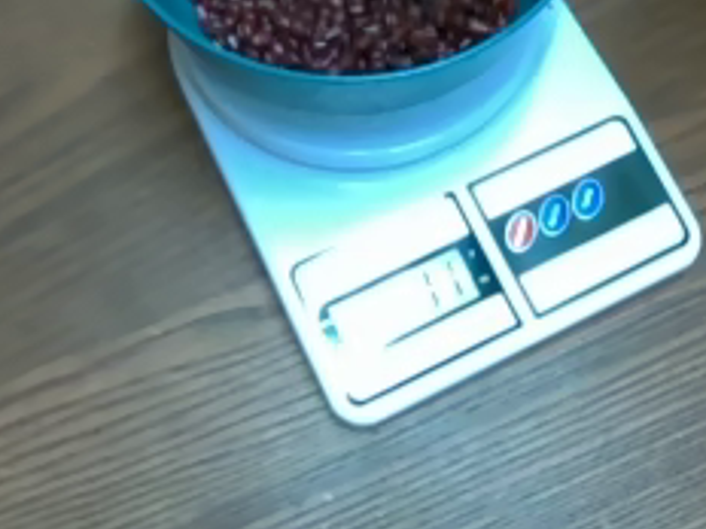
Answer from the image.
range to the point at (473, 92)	35 centimetres
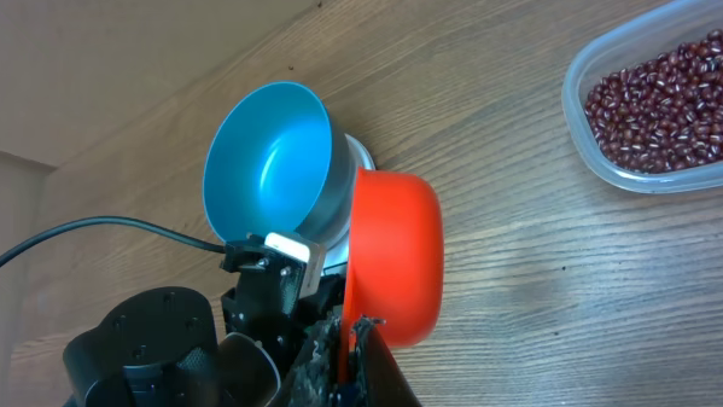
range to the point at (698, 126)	25 centimetres
